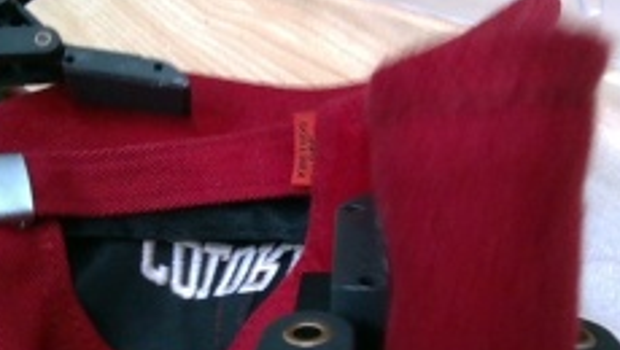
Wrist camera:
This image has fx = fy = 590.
[request] Would you say the spot at pixel <190, 20> sits under 20 centimetres away from the camera? Write 1 for yes and 0 for no.
[reply] 0
[request] Work out how far the spot at pixel <249, 49> is from the camera's viewpoint.
[reply] 36.2 centimetres
[request] Estimate the true distance between the spot at pixel <545, 300> and the spot at pixel <227, 160>.
[reply] 14.5 centimetres
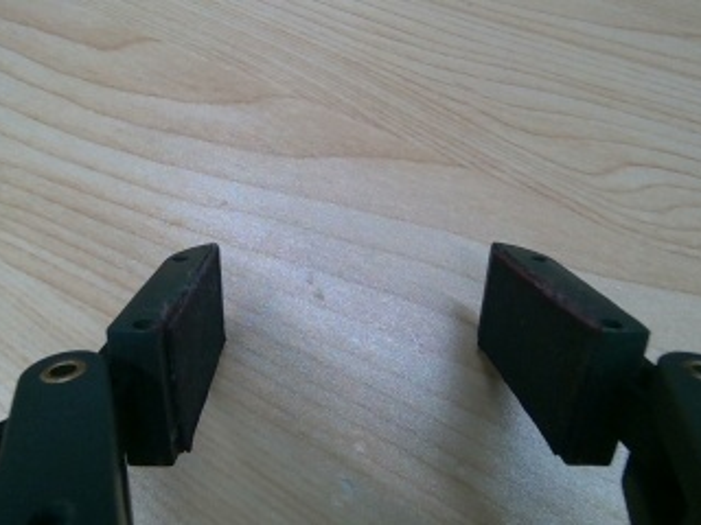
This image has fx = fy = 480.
[request] Would you say the spot at pixel <362, 152> sits under 30 centimetres away from the camera? Write 1 for yes and 0 for no.
[reply] 1
[request] Work out how far the spot at pixel <607, 106> is from the camera's viewpoint.
[reply] 15.4 centimetres
[request] Estimate the true distance between the spot at pixel <301, 272> and the spot at pixel <553, 504>.
[reply] 7.5 centimetres
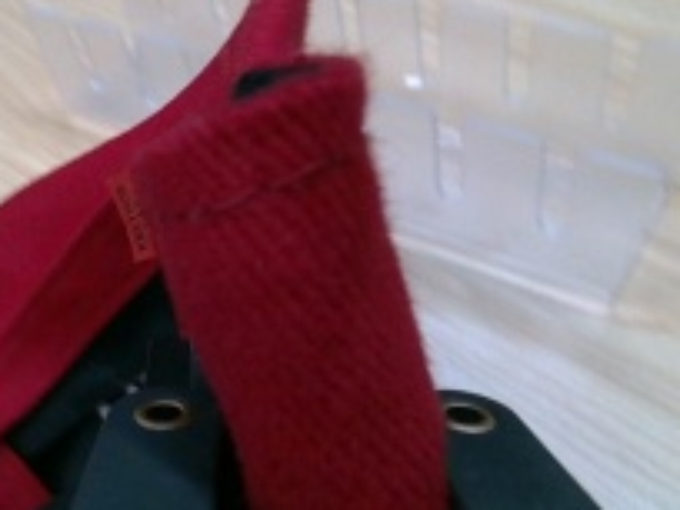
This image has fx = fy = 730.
[request] Would you say the spot at pixel <175, 461> sits under 10 centimetres away from the camera? Write 1 for yes and 0 for no.
[reply] 1
[request] Work out how far the spot at pixel <395, 345> is from the camera's viewpoint.
[reply] 6.4 centimetres
[request] Estimate the true distance between the spot at pixel <375, 318> and the spot at pixel <455, 118>.
[reply] 21.1 centimetres
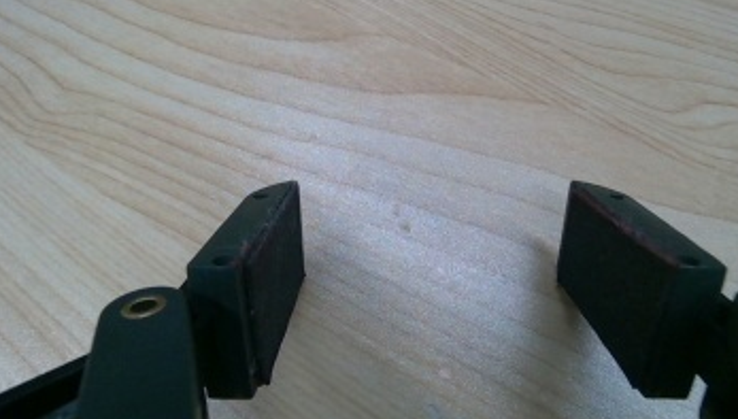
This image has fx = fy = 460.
[request] Would you say the spot at pixel <496, 307> sits under 6.5 centimetres away from the camera? Write 1 for yes and 0 for no.
[reply] 0
[request] Work out how far the spot at pixel <643, 245> is from the camera's viewpoint.
[reply] 7.0 centimetres
[request] Estimate the true distance between the spot at pixel <343, 220> and the spot at pixel <32, 305>.
[reply] 7.7 centimetres
